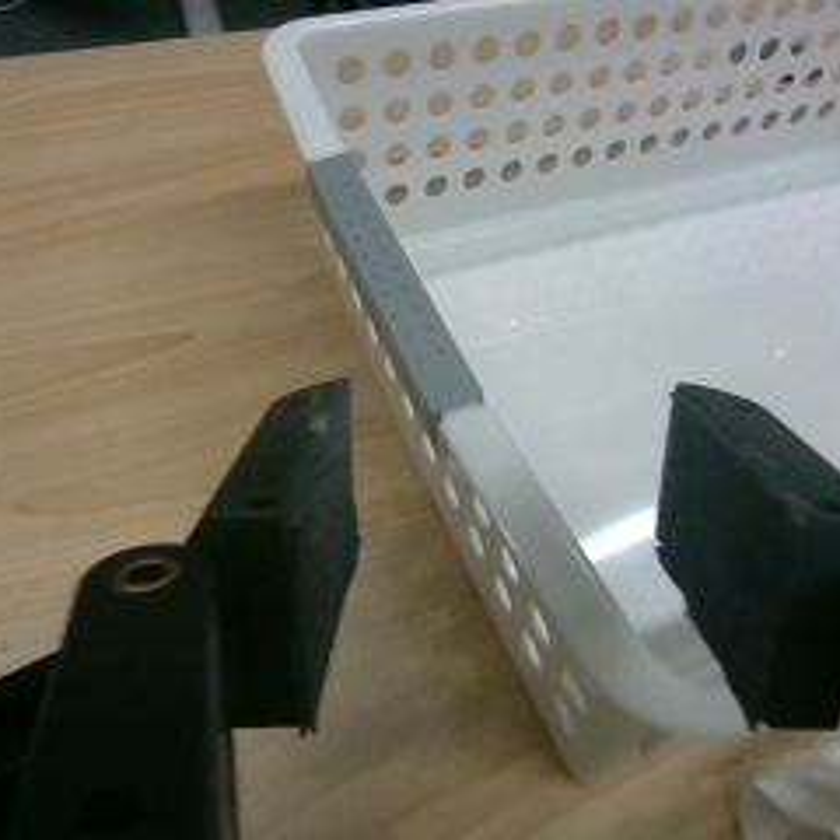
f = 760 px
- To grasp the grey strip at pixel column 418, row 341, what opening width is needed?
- 12 millimeters
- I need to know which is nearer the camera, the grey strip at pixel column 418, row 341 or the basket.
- The grey strip
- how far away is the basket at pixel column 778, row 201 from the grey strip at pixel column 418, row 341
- 234 millimeters
